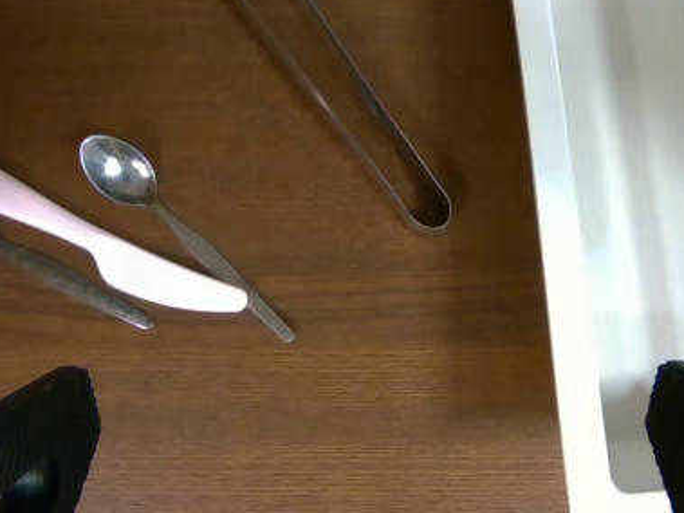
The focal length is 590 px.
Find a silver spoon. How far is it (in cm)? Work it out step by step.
Pixel: (116, 167)
Edge pixels: (87, 139), (289, 342)
Span in the image = √((289 − 87)² + (342 − 139)²) = 286 px
Real span ≈ 13.9 cm
Distance from the camera = focal length × real span / span in the image = 590 × 13.9 / 286 = 28.7 cm
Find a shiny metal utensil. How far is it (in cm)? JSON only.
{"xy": [430, 217], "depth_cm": 30.0}
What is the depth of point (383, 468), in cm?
27.3
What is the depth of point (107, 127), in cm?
30.6
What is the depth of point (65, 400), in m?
0.087
